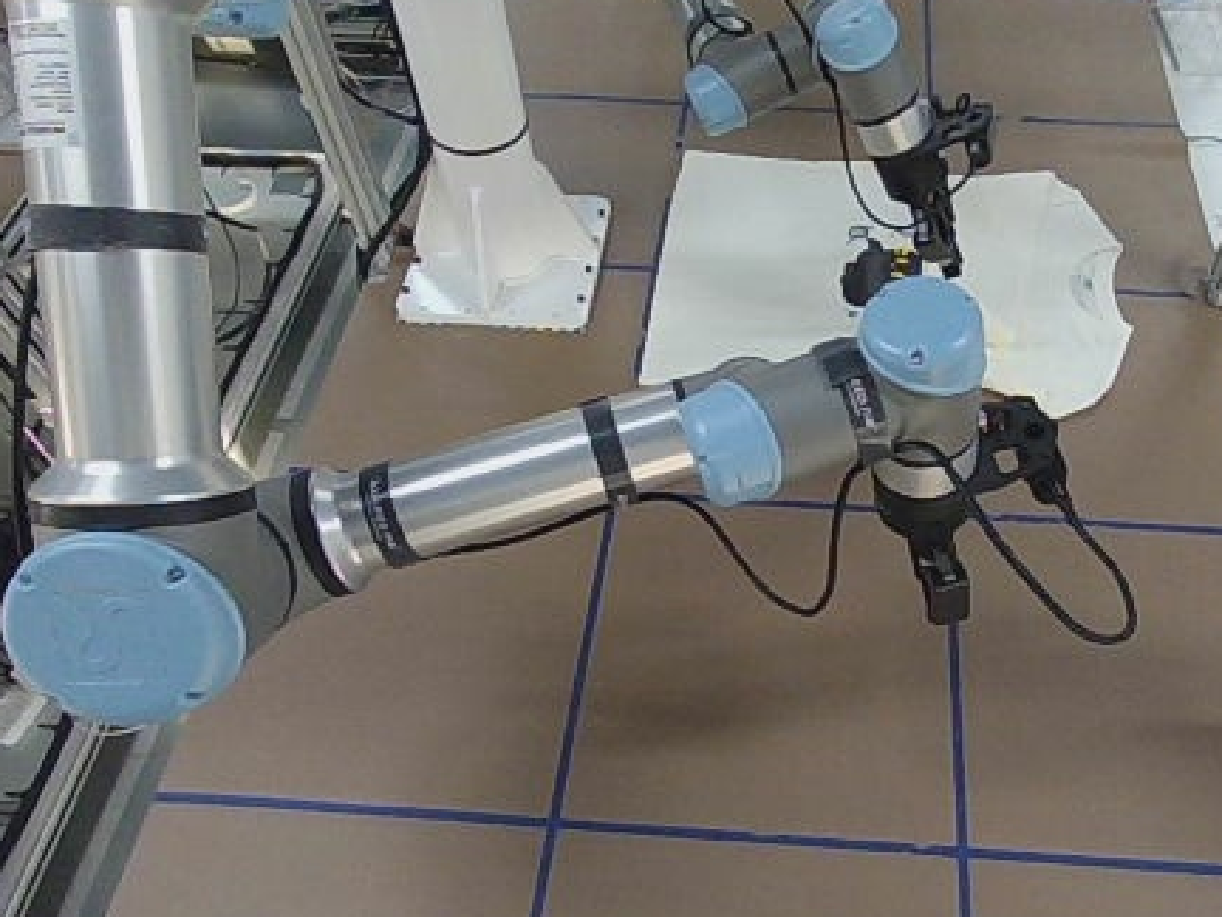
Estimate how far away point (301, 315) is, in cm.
252.7
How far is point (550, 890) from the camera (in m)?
0.984
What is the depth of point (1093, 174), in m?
1.620
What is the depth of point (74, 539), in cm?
55.5
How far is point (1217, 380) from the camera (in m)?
1.358
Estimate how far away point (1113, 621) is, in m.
1.154
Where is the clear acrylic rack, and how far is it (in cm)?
(1203, 1), 191.4 cm
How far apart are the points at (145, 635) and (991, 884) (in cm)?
75.0
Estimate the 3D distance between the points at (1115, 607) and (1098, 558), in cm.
6.3
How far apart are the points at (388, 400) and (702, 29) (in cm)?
59.3
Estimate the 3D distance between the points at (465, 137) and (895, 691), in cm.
82.1
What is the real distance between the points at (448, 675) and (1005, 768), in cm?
59.0
